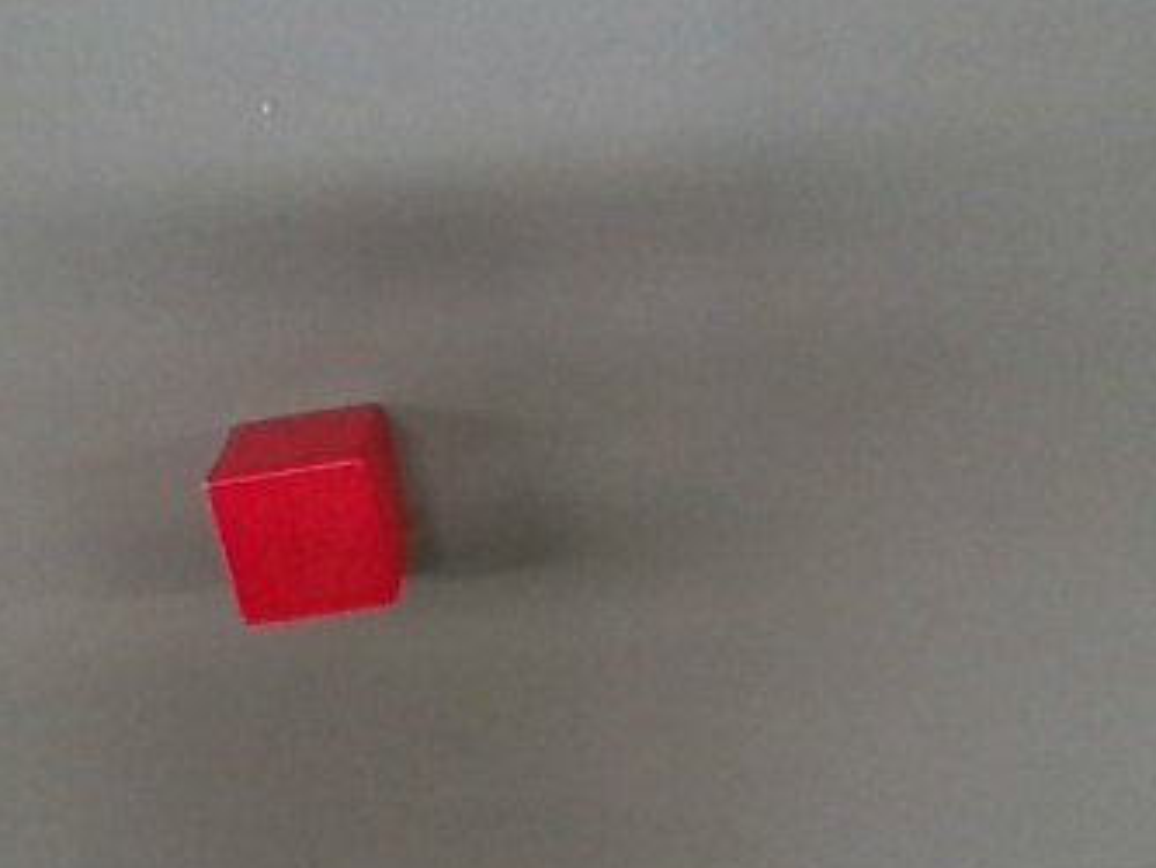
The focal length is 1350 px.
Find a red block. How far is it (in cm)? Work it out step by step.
Location: (307, 491)
Opposite edges: (292, 419), (322, 611)
Size in pixels = √((322 − 292)² + (611 − 419)²) = 194 px
Physical size ≈ 6.0 cm
Depth = focal length × physical size / size in pixels = 1350 × 6.0 / 194 = 41.8 cm
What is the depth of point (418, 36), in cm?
38.0
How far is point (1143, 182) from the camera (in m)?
0.39
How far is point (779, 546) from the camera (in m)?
0.44
